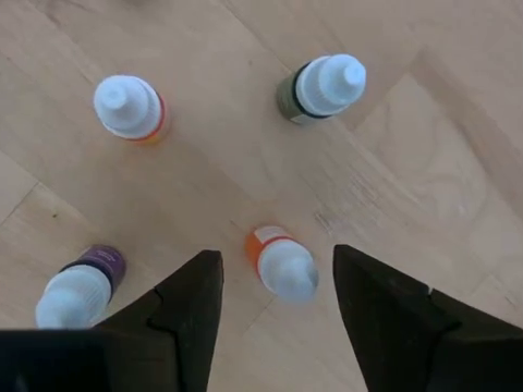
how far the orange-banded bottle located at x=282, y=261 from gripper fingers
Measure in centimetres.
0.6 centimetres.
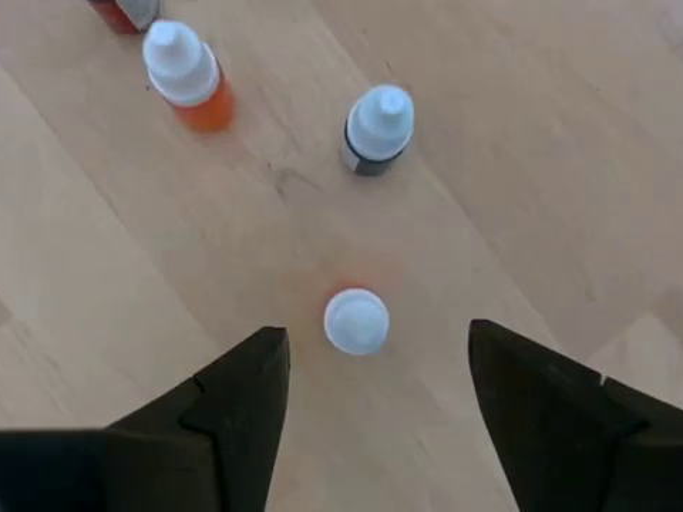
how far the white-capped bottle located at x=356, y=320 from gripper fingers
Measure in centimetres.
0.7 centimetres.
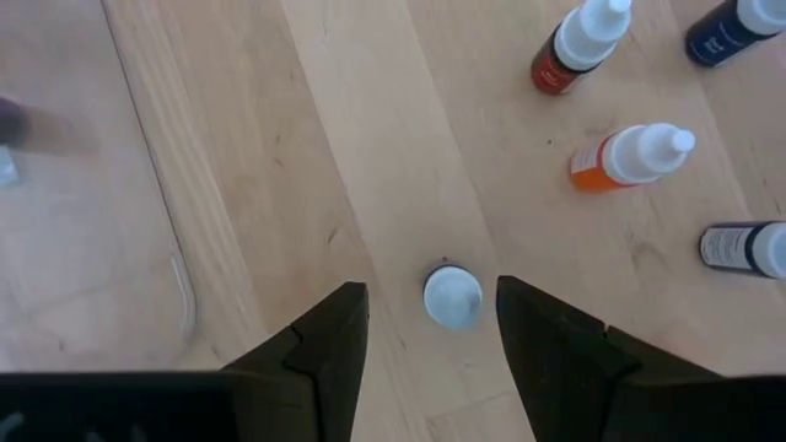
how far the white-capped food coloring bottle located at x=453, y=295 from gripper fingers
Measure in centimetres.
0.8 centimetres.
